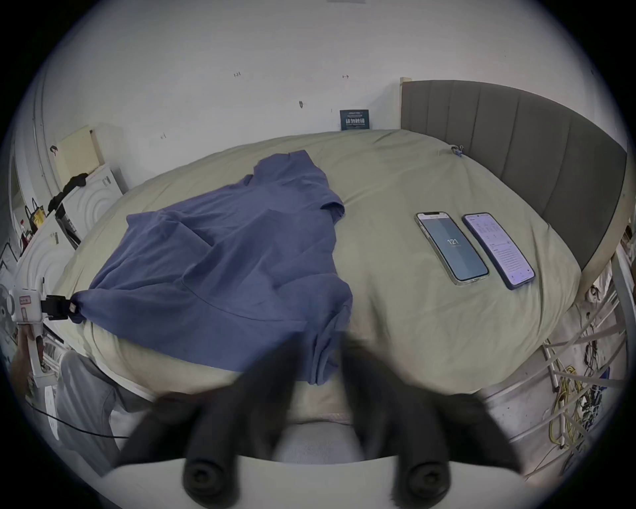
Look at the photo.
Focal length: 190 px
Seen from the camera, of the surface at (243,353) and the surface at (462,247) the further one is the surface at (462,247).
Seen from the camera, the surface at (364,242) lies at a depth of 0.259 m.
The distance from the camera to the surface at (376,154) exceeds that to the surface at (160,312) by 0.310 m.
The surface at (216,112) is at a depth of 0.817 m.
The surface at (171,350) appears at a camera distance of 0.157 m.
